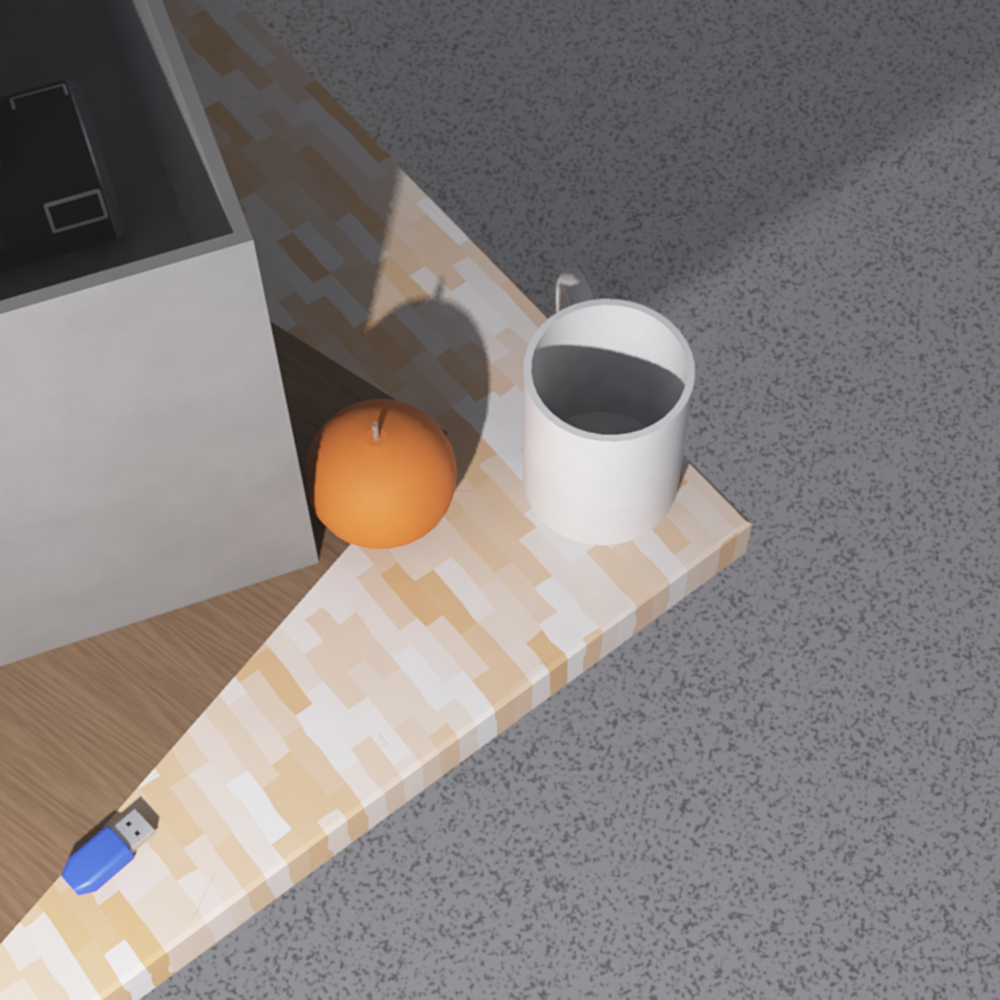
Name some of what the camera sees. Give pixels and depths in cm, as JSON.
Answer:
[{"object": "mug", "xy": [604, 393], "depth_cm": 78.9}]

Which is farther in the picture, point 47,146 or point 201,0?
point 201,0

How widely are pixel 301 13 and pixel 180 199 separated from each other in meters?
1.35

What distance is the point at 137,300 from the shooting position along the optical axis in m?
0.58

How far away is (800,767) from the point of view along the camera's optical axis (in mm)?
1650

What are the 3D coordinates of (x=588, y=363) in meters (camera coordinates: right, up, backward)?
(0.037, 0.057, -0.768)

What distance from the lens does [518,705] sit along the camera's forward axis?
75.1 cm

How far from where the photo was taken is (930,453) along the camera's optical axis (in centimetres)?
181.2

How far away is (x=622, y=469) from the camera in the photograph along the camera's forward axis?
72.0 cm

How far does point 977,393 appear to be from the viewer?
1847 mm

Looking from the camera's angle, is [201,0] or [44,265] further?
[201,0]

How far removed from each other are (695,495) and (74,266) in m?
0.31

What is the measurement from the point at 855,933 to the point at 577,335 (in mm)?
977

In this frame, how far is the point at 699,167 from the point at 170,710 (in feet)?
4.53

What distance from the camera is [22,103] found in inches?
31.39

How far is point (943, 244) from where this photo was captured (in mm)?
1940

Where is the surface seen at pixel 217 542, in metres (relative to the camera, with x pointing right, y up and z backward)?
(-0.112, -0.017, -0.727)
